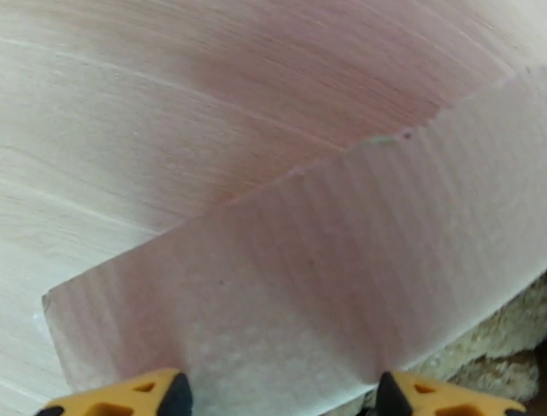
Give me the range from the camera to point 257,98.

roughly 9.1 inches

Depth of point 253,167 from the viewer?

roughly 9.4 inches

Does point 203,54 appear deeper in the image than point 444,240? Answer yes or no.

yes

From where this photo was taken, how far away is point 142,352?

roughly 3.8 inches

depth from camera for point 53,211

roughly 8.7 inches

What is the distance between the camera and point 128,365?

roughly 3.8 inches

